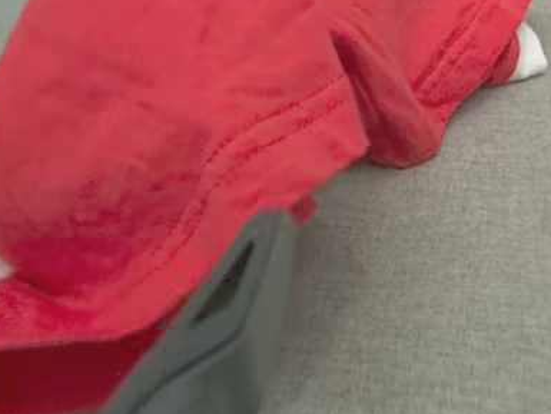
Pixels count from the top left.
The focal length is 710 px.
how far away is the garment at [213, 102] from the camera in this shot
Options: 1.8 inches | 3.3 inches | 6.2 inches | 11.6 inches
6.2 inches

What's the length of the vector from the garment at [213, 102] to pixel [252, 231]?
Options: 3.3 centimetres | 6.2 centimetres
6.2 centimetres

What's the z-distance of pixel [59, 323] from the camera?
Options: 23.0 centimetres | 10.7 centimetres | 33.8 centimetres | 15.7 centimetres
15.7 centimetres

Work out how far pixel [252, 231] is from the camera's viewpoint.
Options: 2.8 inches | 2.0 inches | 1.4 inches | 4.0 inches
4.0 inches

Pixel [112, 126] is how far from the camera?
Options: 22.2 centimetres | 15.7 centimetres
15.7 centimetres

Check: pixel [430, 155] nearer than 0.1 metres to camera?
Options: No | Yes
No

